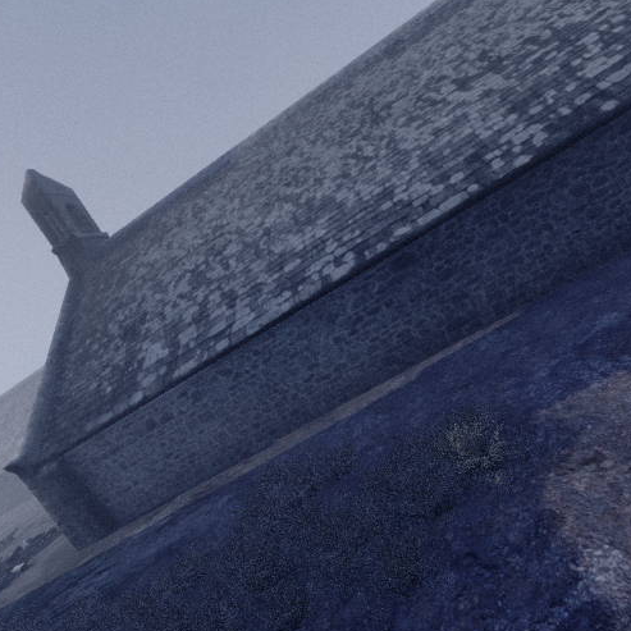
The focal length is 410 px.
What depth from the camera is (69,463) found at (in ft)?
42.6

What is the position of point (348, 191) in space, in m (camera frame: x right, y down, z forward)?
(0.96, -3.48, 11.26)

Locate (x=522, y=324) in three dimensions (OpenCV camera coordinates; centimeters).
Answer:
(450, 18, 850)

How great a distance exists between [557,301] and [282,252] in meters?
7.05

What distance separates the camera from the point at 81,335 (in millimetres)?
15305

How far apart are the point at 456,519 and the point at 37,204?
19482 millimetres

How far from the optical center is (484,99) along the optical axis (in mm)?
10112

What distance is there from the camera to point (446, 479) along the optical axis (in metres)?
5.02

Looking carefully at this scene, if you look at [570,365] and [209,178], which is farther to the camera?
[209,178]

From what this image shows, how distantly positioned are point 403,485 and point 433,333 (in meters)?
5.06

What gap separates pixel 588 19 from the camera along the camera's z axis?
9564 mm

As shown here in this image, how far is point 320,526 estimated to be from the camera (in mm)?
5621

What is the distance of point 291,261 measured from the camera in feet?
36.6

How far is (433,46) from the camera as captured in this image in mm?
12743

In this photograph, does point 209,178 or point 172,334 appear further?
point 209,178

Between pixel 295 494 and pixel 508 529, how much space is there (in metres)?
3.73

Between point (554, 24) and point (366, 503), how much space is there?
12.6m

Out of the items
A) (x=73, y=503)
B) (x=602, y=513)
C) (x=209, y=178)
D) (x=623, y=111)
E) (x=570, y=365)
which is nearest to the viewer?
(x=602, y=513)

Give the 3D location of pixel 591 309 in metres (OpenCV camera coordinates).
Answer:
(5.20, -0.13, 7.26)

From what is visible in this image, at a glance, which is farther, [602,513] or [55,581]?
[55,581]

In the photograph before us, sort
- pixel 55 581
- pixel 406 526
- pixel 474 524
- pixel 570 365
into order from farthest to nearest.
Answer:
1. pixel 55 581
2. pixel 570 365
3. pixel 406 526
4. pixel 474 524

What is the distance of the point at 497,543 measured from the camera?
13.6 feet

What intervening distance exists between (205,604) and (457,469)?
13.0ft
